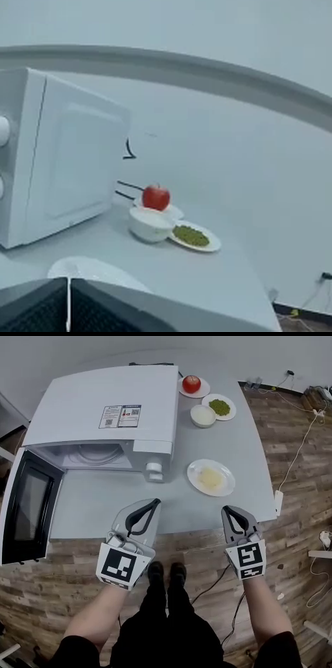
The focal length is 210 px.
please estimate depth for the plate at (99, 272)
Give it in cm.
27
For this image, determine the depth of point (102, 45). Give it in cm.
124
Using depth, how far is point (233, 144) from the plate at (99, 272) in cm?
130
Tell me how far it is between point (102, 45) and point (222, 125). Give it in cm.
90
